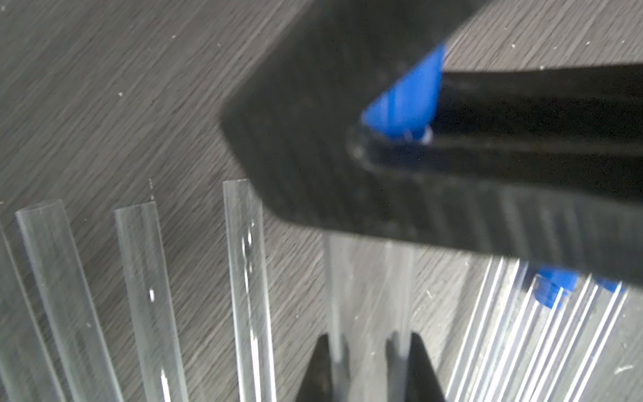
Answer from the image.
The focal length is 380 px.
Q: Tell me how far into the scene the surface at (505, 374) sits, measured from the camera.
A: Approx. 17.7 centimeters
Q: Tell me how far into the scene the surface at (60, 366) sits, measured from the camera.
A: Approx. 18.2 centimeters
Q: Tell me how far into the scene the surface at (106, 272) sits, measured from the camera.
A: Approx. 17.9 centimeters
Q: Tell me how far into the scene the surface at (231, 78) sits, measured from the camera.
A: Approx. 16.9 centimeters
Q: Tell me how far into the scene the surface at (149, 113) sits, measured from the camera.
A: Approx. 17.2 centimeters
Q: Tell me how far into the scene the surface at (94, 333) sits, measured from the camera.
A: Approx. 18.1 centimeters
